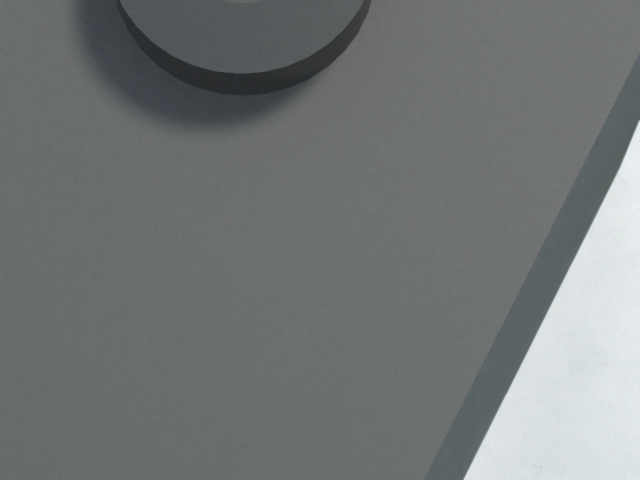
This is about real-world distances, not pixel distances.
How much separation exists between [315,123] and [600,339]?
0.41 metres

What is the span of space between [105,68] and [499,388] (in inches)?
11.34

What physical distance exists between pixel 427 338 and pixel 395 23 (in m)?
0.09

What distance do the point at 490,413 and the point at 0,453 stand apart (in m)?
0.34

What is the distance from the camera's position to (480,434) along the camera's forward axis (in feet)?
3.25

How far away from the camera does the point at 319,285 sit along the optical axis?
0.69 meters

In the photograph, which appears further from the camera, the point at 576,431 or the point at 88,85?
the point at 576,431

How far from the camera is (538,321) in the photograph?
102.0cm

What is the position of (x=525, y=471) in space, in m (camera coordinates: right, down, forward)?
(0.083, 0.094, 1.075)

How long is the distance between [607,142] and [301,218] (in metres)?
0.14

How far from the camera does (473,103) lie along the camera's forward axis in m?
0.70

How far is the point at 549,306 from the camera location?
1.07 meters

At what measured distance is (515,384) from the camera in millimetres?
1084

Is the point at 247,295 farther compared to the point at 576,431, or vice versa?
the point at 576,431

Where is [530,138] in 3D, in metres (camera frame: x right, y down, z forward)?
(0.055, -0.027, 0.695)

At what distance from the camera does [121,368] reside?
68.0cm

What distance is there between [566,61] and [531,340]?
0.37m

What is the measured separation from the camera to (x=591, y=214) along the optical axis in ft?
3.34

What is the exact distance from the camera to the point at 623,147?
1.00 metres

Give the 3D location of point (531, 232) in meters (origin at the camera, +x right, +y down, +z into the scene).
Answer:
(0.055, -0.002, 0.689)
